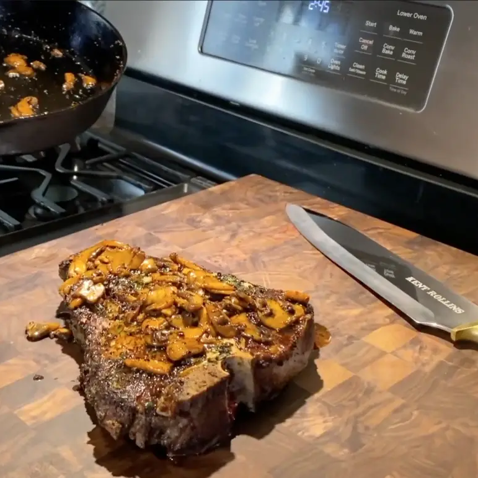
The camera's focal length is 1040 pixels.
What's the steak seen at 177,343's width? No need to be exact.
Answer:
16 centimetres.
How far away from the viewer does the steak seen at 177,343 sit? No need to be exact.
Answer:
70 centimetres.
